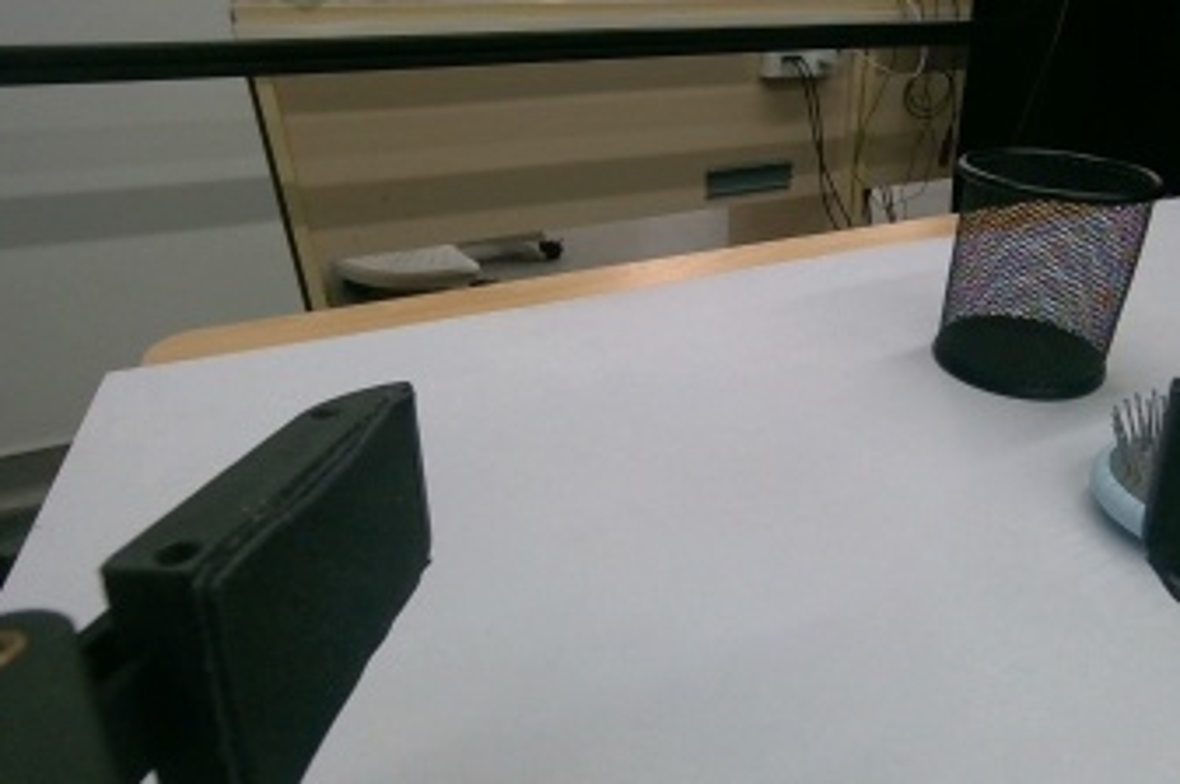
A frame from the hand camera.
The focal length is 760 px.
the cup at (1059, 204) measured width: 0.07 m
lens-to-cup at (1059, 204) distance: 0.31 m
